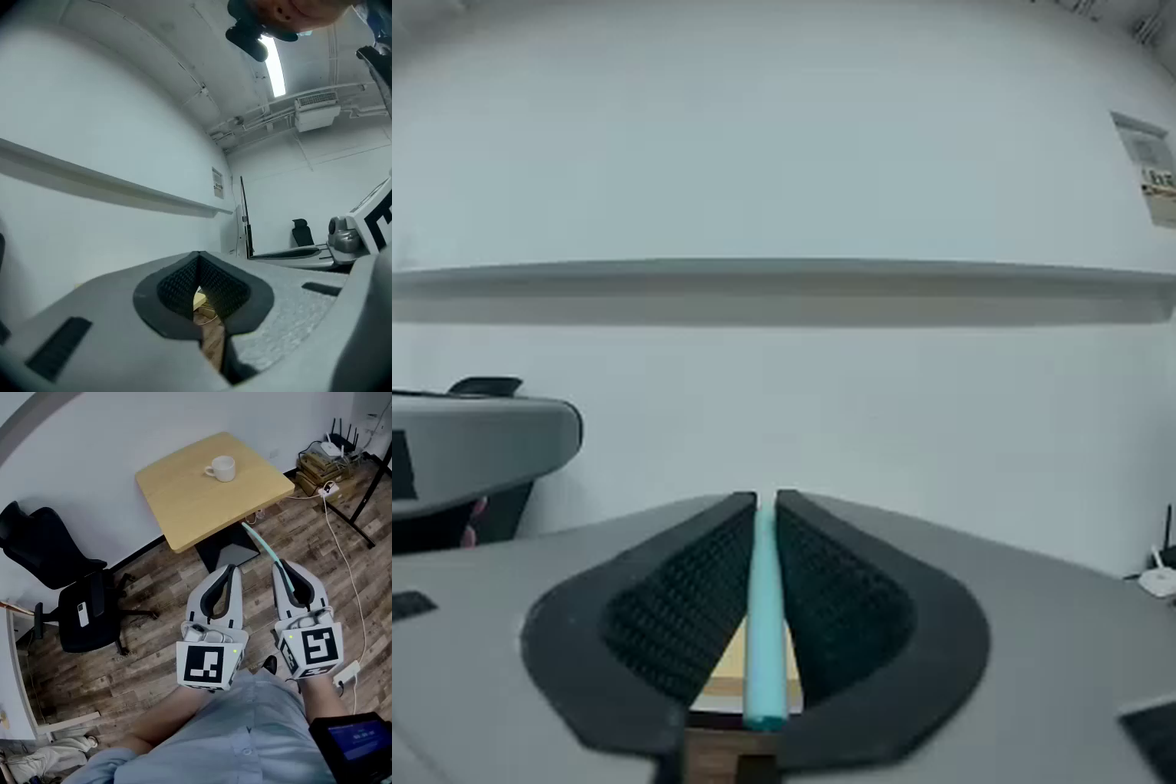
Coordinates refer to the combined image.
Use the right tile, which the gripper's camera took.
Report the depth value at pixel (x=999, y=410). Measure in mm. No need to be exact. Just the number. 1117
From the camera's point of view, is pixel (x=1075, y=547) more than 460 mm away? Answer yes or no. yes
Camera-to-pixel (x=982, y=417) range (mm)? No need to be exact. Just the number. 1114
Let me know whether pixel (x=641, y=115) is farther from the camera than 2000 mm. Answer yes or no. no
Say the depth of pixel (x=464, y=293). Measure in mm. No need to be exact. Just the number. 1044
